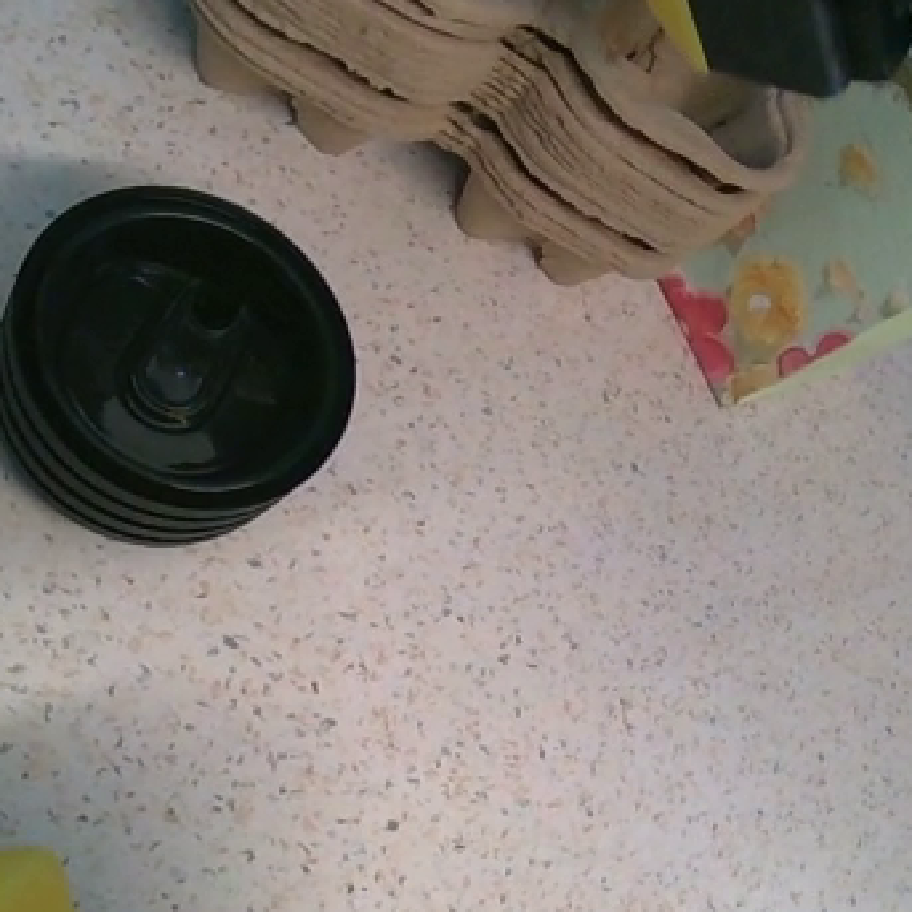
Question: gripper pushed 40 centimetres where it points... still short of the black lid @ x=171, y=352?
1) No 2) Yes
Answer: 1

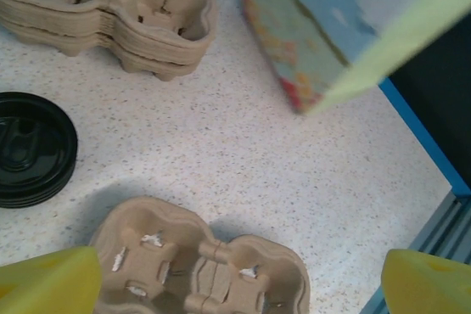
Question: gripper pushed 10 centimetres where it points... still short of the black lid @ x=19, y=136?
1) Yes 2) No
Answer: 1

